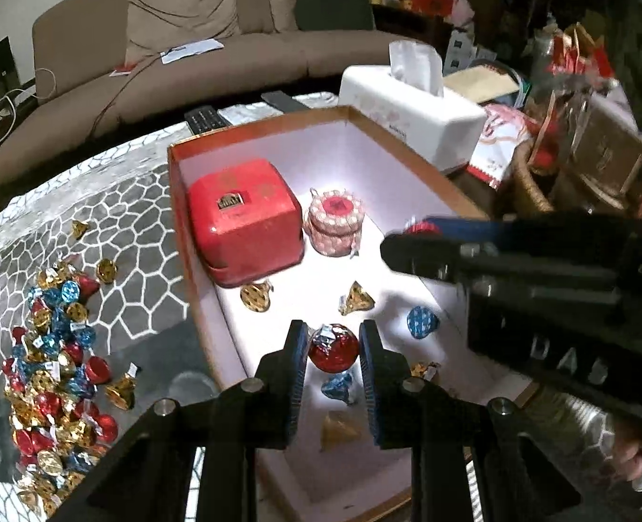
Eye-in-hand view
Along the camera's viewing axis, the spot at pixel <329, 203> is 9.0 in out.
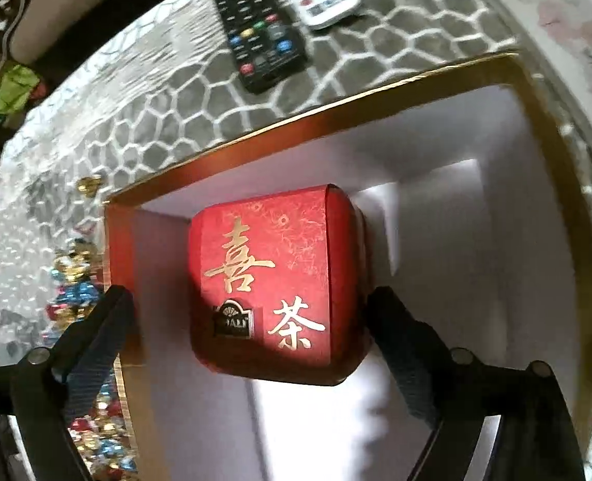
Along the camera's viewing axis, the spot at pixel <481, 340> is 5.5 in out.
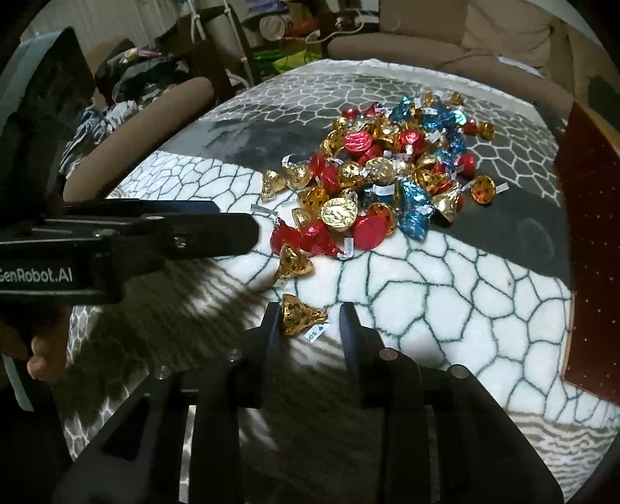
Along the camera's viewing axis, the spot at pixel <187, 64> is 29.0 in out.
